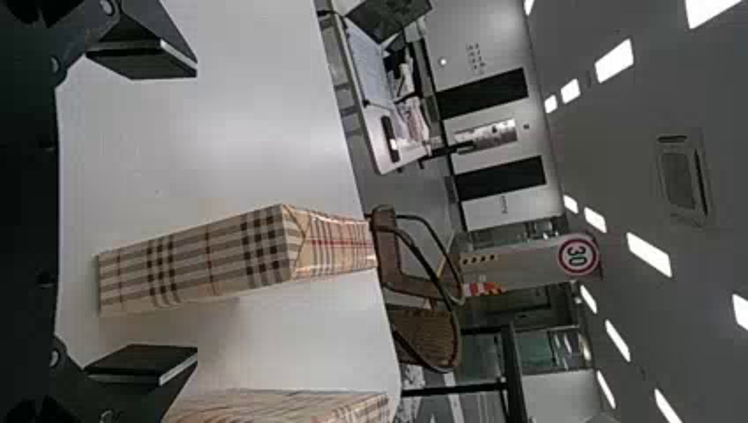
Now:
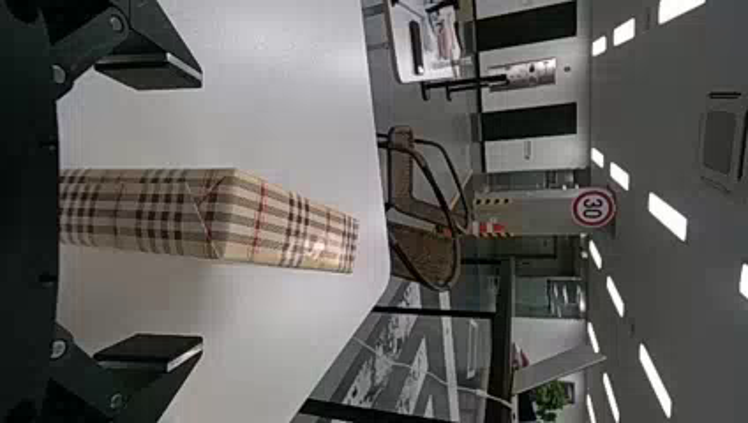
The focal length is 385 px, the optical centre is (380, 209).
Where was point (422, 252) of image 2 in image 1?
[421, 332]
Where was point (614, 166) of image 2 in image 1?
[589, 211]
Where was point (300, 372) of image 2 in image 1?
out of view
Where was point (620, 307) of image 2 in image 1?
[625, 351]
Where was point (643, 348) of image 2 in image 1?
[658, 393]
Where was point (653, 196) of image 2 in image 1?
[631, 236]
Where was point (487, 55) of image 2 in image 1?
[451, 122]
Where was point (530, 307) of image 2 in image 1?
[535, 363]
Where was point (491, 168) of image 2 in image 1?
[471, 226]
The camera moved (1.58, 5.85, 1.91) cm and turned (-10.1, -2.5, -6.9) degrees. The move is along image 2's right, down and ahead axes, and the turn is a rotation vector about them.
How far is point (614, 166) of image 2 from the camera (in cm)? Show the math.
Match in image 1: (589, 211)
Lens distortion: small
Corrected for the turn = (589, 211) rotated by (10.1, 2.5, 6.9) degrees = (616, 169)
Parallax in y = 169 − 166 = 3 px, too small to triangulate
Depth ≈ 694.1 cm
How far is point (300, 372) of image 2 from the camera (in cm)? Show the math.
Match in image 1: out of view, so can't triangulate
Depth ≈ 35.7 cm
